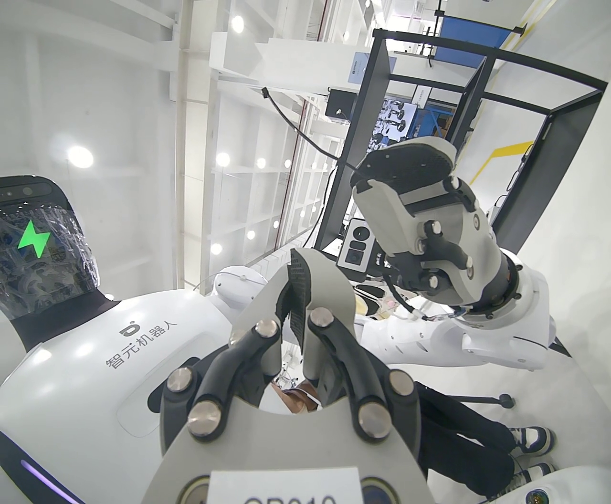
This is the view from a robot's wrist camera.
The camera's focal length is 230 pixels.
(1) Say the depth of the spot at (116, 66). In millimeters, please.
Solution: Around 2168 mm.
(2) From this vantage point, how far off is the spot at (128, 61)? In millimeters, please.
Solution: 2241 mm, roughly.
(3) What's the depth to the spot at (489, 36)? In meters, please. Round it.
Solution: 2.42 m from the camera.
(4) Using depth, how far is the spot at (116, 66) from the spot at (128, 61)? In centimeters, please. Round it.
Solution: Approximately 15 cm.
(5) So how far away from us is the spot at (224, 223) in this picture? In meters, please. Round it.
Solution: The depth is 3.98 m.
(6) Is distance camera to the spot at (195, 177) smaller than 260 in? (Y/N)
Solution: Y
